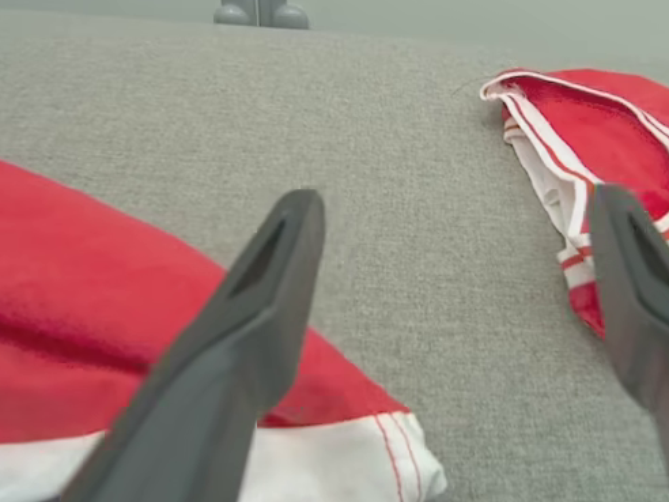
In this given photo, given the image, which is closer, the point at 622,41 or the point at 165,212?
the point at 165,212

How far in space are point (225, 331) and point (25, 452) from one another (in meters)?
0.142

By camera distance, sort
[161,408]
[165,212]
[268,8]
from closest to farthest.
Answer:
[161,408], [165,212], [268,8]

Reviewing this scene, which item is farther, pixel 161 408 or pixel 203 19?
pixel 203 19

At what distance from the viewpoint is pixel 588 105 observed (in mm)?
304

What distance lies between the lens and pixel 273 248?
9.8 cm

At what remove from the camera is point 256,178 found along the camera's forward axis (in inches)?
11.33

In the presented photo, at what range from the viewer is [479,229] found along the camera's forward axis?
0.270m

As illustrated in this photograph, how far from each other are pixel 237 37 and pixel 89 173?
16.0cm

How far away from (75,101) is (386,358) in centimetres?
20.2

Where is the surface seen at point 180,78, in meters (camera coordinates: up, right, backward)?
(0.089, -0.080, -0.353)

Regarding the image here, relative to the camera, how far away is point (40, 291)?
20.6 centimetres

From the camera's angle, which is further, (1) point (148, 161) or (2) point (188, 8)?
(2) point (188, 8)

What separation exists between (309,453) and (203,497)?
0.405 ft

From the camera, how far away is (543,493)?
0.195m

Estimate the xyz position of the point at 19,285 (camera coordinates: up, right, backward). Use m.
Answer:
(-0.009, -0.089, -0.207)

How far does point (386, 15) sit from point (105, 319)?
61.2cm

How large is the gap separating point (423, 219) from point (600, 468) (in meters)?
0.115

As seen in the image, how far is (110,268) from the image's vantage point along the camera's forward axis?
21.1cm

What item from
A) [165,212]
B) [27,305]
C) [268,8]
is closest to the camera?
[27,305]

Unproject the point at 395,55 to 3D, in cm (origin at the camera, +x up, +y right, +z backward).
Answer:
(11.7, 3.6, -39.2)

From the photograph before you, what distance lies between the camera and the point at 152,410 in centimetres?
7.5

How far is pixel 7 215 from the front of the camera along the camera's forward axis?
0.736 feet
